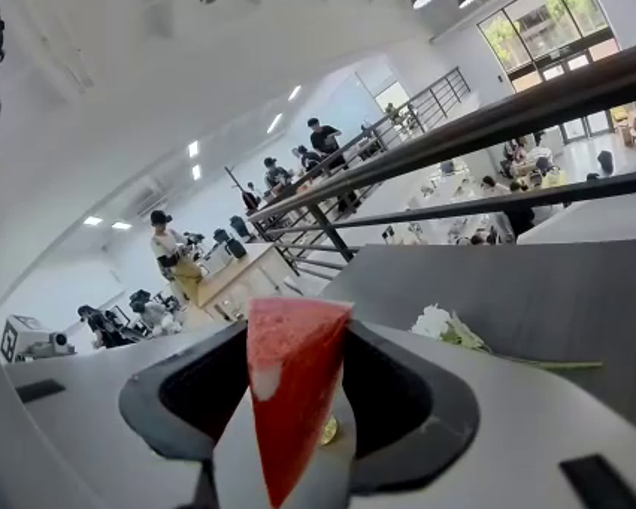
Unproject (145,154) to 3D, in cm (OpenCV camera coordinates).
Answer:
(-193.5, -106.6, 195.6)

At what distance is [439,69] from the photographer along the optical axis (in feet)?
13.718

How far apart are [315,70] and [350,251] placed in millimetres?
3300

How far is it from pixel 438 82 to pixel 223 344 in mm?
6387

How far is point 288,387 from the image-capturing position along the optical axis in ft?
0.264

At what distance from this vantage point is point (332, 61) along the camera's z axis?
2.985 meters

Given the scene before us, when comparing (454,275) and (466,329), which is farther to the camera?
(454,275)

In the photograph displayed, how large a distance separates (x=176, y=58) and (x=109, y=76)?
85.9 centimetres

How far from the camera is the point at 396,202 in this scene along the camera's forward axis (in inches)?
131.17

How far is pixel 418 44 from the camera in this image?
3.938m

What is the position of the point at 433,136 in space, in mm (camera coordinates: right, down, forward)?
(291, -278, 480)

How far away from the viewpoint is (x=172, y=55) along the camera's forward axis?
1.782m

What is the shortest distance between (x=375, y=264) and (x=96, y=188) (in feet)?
9.176

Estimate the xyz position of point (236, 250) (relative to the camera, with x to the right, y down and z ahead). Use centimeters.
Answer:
(-84.3, -3.3, 226.9)

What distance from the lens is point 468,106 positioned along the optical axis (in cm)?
428.9

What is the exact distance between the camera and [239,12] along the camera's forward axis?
1.949 meters

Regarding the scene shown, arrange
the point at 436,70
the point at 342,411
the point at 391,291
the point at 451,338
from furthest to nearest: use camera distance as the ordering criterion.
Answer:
the point at 436,70 → the point at 391,291 → the point at 342,411 → the point at 451,338

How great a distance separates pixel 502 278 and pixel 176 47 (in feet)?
11.837

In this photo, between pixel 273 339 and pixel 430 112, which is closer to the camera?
pixel 273 339

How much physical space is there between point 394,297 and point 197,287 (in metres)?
2.408

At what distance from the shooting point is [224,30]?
1996mm

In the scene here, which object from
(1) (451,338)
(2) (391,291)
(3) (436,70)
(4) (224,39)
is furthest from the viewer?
(3) (436,70)

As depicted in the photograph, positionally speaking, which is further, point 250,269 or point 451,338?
point 250,269
